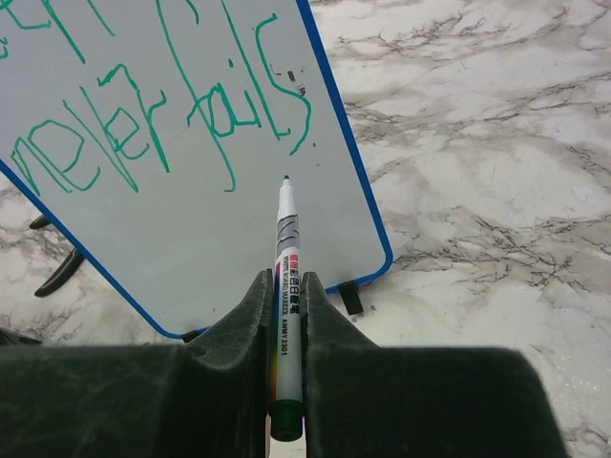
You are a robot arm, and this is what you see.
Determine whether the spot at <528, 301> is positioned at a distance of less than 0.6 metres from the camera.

yes

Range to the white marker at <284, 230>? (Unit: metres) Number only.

0.160

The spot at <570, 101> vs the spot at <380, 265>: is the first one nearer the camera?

no

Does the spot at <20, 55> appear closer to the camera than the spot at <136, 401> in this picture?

no

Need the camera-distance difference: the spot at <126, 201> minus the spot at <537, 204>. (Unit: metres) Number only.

-0.055

